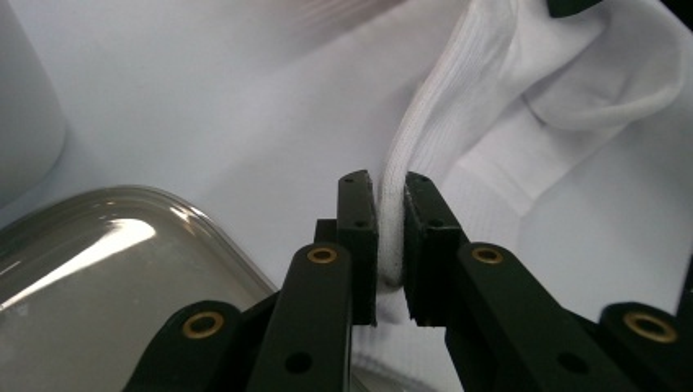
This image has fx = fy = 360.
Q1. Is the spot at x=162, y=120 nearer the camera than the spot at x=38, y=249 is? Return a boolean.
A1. False

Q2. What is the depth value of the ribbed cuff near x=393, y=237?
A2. The camera is 93 mm from the ribbed cuff near x=393, y=237.

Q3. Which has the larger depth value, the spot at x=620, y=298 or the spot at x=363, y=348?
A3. The spot at x=620, y=298 is further.

